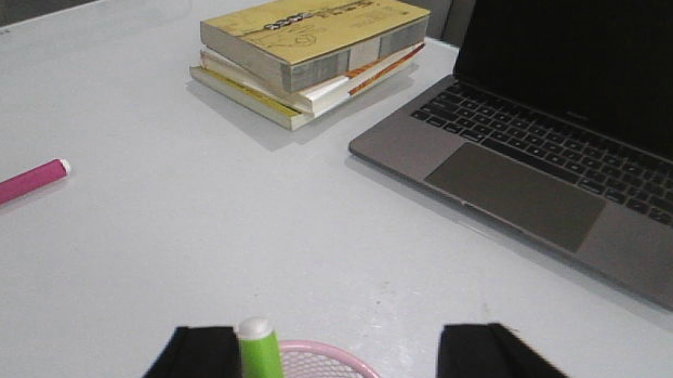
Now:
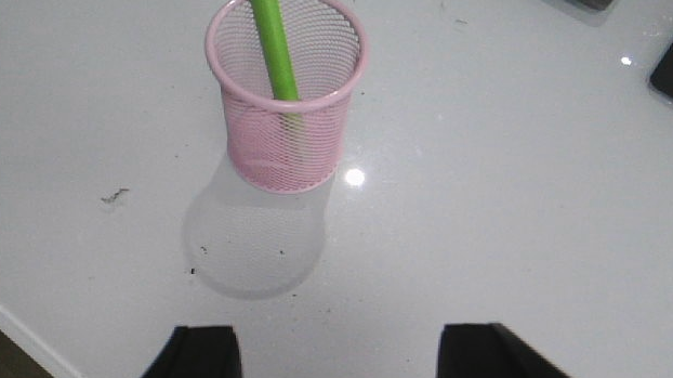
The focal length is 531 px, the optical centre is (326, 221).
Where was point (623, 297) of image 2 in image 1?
out of view
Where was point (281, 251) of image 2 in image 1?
out of view
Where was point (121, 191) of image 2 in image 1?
out of view
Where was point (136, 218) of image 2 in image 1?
out of view
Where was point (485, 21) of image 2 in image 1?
[542, 327]
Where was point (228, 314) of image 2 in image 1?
out of view
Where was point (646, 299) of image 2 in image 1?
out of view
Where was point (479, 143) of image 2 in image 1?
out of view
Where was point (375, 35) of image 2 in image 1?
[408, 348]
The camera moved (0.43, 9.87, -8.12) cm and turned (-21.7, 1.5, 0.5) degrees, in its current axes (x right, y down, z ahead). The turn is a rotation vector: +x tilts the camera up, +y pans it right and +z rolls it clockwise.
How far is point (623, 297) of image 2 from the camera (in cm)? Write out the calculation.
Same point in image 1: out of view, so can't triangulate
Estimated depth ≈ 34.8 cm
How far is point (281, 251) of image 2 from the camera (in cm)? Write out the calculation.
Same point in image 1: out of view, so can't triangulate
Estimated depth ≈ 34.3 cm
